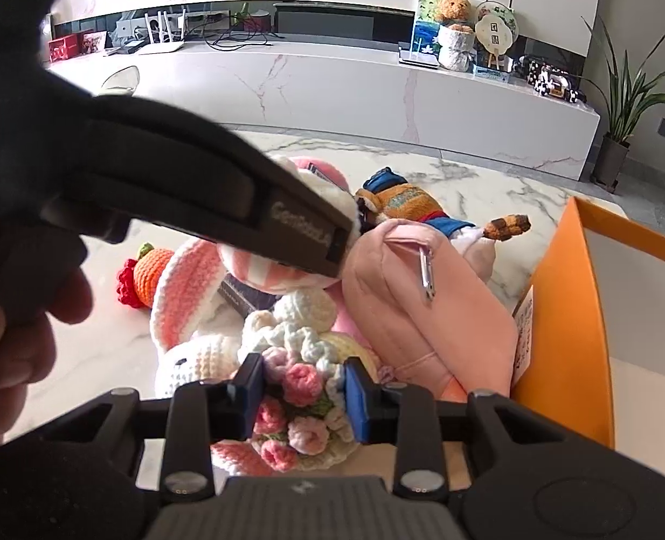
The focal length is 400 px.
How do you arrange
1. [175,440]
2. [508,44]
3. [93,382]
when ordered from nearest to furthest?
[175,440]
[93,382]
[508,44]

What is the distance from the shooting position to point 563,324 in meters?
0.170

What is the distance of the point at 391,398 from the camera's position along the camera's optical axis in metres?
0.097

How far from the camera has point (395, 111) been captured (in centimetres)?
139.0

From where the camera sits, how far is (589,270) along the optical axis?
15.5 centimetres

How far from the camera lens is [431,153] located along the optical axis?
1.429m

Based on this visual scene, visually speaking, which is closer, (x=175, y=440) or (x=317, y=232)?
(x=175, y=440)

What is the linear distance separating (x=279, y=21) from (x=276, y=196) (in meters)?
1.708

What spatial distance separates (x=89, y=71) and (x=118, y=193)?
1843 mm

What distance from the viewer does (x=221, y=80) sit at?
1.389m

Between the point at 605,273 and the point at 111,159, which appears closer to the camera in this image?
the point at 111,159

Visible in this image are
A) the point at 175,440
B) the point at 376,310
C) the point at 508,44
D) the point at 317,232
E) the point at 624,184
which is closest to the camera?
the point at 175,440

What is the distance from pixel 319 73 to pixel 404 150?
41.7cm

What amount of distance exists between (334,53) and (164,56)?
67.2 cm

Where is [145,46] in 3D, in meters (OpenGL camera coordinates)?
(-0.793, 0.978, -1.420)

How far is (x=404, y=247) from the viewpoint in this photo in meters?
0.197

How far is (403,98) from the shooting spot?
135.0 centimetres

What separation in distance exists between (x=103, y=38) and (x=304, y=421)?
82.57 inches

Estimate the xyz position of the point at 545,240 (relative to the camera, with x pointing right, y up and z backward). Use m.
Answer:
(0.219, 0.030, -0.372)

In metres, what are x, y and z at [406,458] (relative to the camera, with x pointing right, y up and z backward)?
(0.013, -0.033, -0.065)

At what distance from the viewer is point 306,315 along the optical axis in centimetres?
14.0

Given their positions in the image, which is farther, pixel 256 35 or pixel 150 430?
pixel 256 35

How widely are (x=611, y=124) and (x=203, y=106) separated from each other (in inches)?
66.47
